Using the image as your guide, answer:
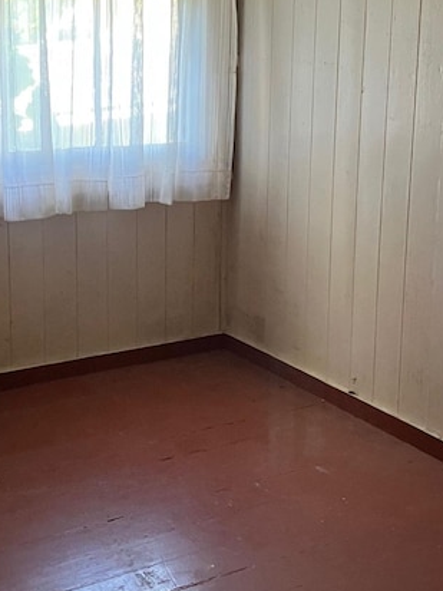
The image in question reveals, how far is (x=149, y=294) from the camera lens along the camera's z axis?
13.5 ft

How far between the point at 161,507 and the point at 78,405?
847mm

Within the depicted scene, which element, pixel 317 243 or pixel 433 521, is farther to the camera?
pixel 317 243

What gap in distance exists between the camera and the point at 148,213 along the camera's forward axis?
4.03 metres

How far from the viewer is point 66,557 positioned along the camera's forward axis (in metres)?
2.71

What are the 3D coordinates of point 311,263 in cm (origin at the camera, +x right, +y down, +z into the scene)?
(35, -12, 379)

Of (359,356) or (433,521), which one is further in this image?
(359,356)

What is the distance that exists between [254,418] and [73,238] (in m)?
1.00

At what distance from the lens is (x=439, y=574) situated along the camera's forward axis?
264 centimetres

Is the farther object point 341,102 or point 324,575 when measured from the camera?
point 341,102

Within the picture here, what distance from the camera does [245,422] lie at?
3.58m

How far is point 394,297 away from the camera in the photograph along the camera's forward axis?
342cm

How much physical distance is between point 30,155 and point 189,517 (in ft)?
4.72

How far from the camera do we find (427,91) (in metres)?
3.15

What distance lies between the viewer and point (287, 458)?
330 centimetres

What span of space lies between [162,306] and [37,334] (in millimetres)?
561

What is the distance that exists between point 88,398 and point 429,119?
1.64 meters

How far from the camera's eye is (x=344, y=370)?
369 cm

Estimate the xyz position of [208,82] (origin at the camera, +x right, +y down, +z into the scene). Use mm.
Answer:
(-51, -838, 3855)

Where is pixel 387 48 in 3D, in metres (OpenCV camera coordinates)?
(0.56, -0.83, 3.27)

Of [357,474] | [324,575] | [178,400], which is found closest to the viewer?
[324,575]

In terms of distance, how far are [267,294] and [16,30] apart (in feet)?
4.77

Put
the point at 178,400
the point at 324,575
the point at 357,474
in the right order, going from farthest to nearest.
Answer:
the point at 178,400, the point at 357,474, the point at 324,575
